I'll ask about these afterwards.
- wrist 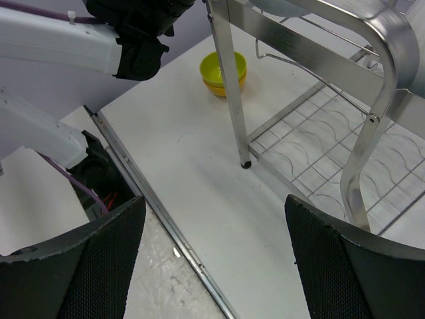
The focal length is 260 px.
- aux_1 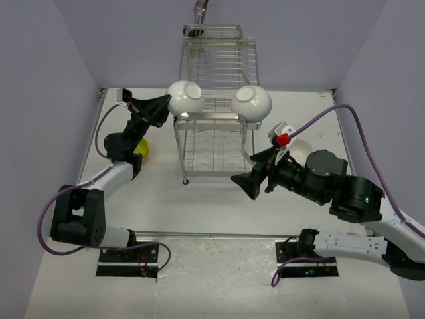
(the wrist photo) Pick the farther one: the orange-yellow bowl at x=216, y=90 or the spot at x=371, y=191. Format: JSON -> {"estimate": "orange-yellow bowl at x=216, y=90"}
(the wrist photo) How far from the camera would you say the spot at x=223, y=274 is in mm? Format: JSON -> {"estimate_mm": 479}
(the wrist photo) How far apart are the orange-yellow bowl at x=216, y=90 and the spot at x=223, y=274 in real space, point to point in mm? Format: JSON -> {"estimate_mm": 411}
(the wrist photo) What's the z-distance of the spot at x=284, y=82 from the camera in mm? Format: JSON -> {"estimate_mm": 664}
